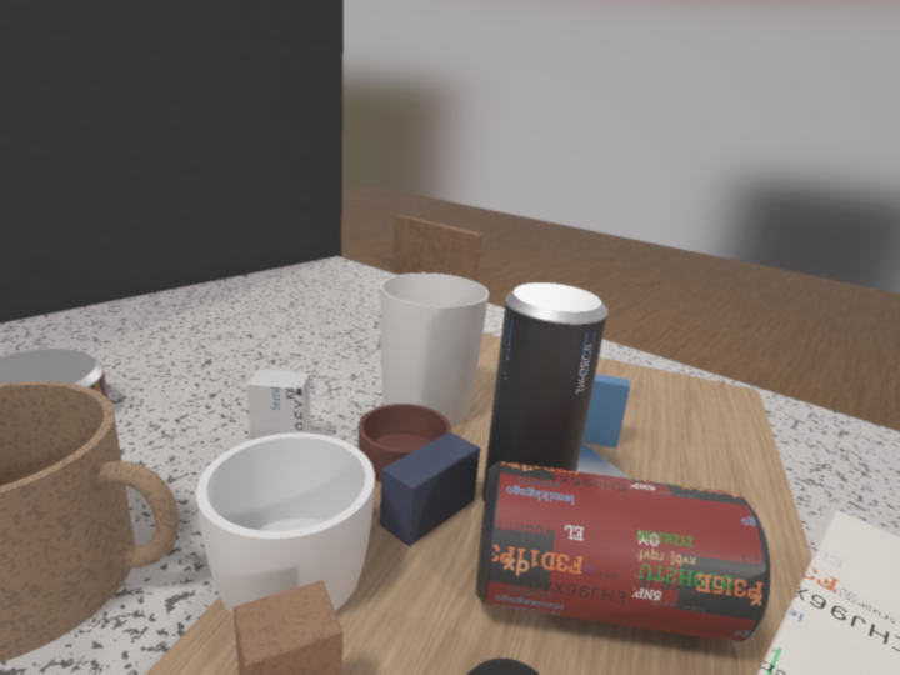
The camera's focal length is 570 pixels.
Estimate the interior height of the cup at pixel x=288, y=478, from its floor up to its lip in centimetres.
Around 4.9 centimeters
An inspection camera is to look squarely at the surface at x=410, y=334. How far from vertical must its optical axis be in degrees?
Around 88°
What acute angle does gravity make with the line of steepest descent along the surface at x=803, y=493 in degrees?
Around 90°
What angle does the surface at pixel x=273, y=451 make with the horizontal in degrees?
Around 89°
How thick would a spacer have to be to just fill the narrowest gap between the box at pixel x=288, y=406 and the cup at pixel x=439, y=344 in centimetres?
Around 5.7 centimeters
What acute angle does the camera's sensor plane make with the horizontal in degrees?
Around 68°
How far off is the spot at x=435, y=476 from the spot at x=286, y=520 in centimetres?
Around 8.4 centimeters
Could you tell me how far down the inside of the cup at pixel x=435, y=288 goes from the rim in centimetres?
Around 9.5 centimeters
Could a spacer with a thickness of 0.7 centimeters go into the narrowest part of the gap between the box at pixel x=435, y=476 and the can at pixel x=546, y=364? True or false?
False
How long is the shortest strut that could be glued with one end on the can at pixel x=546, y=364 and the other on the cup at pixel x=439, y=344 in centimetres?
Around 6.4 centimeters
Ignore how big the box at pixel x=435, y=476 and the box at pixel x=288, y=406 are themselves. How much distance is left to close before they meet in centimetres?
Around 8.7 centimeters
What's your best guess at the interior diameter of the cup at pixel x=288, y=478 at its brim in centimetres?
Around 7.1 centimeters
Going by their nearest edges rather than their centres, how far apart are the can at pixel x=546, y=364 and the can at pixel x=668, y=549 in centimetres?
Around 0.6 centimeters
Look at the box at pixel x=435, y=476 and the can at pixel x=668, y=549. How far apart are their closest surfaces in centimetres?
Around 2.3 centimeters
